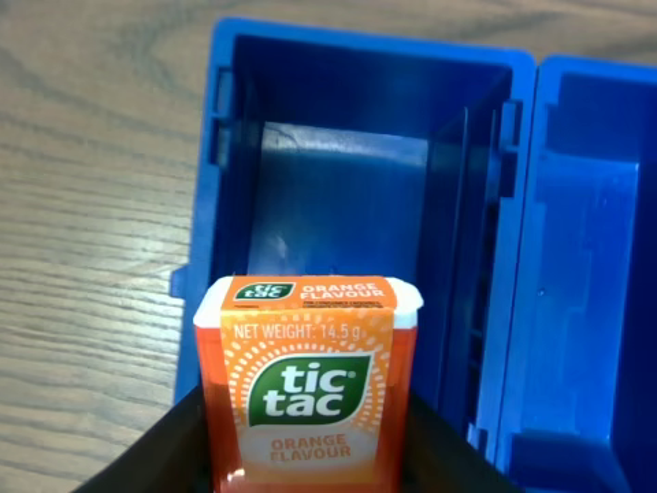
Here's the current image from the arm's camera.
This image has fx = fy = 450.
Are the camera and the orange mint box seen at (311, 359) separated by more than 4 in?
no
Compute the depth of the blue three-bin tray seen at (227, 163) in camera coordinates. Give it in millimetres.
139 mm
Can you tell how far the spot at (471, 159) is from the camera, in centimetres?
16.2 cm
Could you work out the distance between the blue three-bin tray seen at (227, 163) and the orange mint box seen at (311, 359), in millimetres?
88 mm
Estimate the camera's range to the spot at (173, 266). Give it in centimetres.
20.8 cm
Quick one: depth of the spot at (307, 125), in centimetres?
21.0 cm
